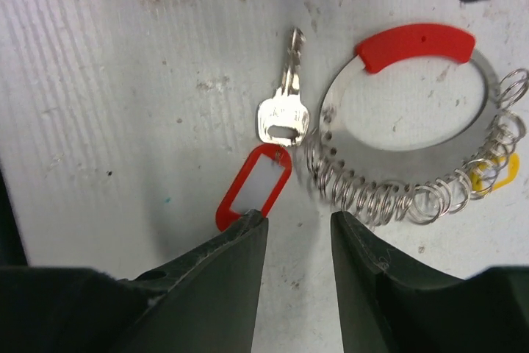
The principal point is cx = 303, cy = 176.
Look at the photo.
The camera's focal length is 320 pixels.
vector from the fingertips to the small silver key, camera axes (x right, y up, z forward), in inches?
(-0.3, 1.9, 0.0)
